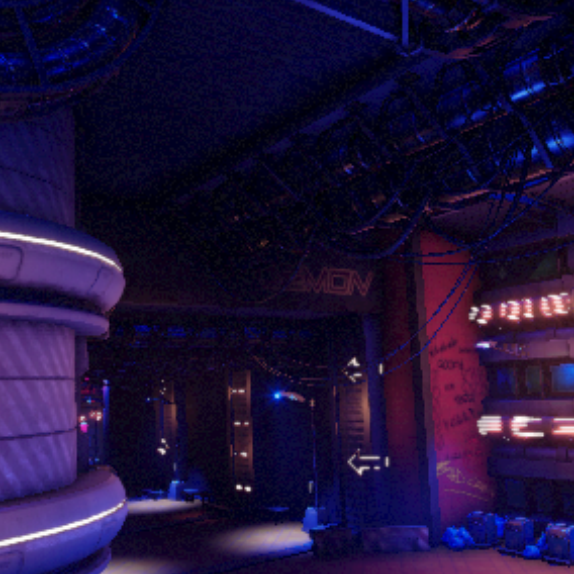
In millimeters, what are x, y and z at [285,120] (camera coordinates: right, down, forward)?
(-25, -3966, 15660)

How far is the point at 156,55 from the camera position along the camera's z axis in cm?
1245

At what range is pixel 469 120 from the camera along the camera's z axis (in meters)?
13.0

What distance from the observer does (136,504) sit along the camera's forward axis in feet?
122

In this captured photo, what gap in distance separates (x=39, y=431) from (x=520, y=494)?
2176cm

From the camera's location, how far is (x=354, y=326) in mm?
27670

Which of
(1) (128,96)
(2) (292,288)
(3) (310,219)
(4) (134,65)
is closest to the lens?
(4) (134,65)

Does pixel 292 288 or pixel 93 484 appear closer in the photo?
pixel 93 484

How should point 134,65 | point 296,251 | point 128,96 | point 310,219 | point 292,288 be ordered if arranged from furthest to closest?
point 292,288, point 296,251, point 310,219, point 128,96, point 134,65

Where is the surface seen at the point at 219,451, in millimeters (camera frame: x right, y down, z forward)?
(-3927, 9596, 37147)

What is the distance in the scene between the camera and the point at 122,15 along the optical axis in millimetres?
9495

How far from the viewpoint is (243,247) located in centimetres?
2109

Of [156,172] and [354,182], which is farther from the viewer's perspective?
[156,172]

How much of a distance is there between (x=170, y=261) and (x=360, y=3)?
41.1 feet

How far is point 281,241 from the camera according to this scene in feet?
64.5

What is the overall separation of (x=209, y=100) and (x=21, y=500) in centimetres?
894

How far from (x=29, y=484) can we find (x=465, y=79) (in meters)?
11.3

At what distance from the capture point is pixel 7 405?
10.9m

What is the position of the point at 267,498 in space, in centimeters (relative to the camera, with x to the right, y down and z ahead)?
(-100, 1097, 3307)

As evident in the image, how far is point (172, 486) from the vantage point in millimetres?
38354

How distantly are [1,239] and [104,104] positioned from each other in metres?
5.34

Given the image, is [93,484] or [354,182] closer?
[93,484]

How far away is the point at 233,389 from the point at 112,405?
61.8 feet
